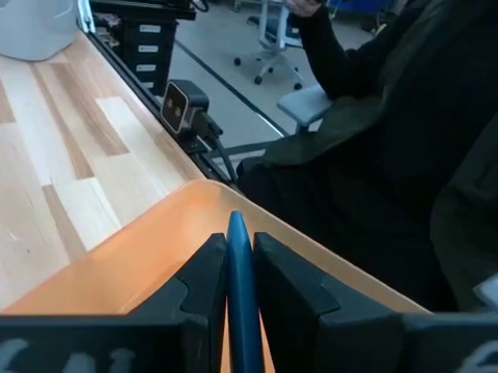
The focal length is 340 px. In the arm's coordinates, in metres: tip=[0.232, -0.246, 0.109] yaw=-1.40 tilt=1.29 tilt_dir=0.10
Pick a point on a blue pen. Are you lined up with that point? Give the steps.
Blue pen: pixel (237, 271)
Where the gripper would land, going straight down: (237, 248)
Error right in the picture: about -0.004 m
Error up in the picture: about -0.016 m
Picture right, in the arm's axes = (cos(yaw), sin(yaw)) = (cos(-1.40), sin(-1.40)) = (0.170, -0.985)
Picture up, in the arm's axes = (-sin(yaw), cos(yaw)) = (0.985, 0.170)
Move = error right * picture right + error up * picture up = -0.004 * (0.170, -0.985) + (-0.016) * (0.985, 0.170) = (-0.016, 0.001) m
Target = tip + move = (0.232, -0.246) + (-0.016, 0.001) = (0.216, -0.245) m
Distance to move = sqrt((-0.016)^2 + 0.001^2) = 0.016 m
Lined up (within 0.02 m)? 0.016 < 0.02, so yes
